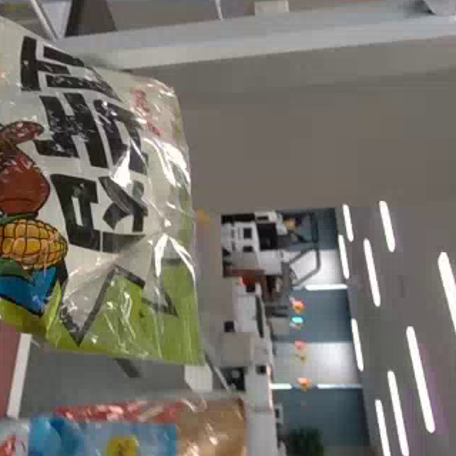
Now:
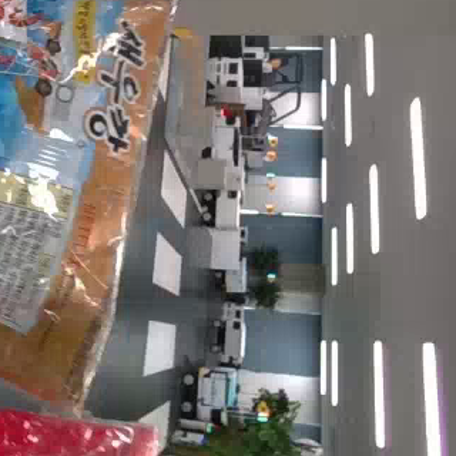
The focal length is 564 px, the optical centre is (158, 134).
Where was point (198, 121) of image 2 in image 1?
[217, 294]
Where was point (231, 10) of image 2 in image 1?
[245, 189]
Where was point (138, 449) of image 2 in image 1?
out of view
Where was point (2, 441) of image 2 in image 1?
out of view
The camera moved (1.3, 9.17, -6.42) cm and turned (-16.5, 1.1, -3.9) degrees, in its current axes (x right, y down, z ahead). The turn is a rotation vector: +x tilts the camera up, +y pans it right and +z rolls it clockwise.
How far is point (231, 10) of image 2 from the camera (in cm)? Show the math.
Same point in image 1: (245, 189)
Lens distortion: small
With the camera's turn undone = (245, 189) rotated by (16.5, -1.1, 3.9) degrees = (236, 31)
Shift in y = 31 − 10 = 21 px
Pixels from centre = 31 − 134 = -103 px
Depth = (focal length × move down − pixels from centre × move ahead) / shift = (564 × 9.17 − (-103) × (-6.42)) / 21 = (5171.88 − 661.26) / 21 = 4510.62 / 21 = 214.8 cm
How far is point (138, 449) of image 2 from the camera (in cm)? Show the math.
Same point in image 1: out of view, so can't triangulate
Depth ≈ 21.7 cm
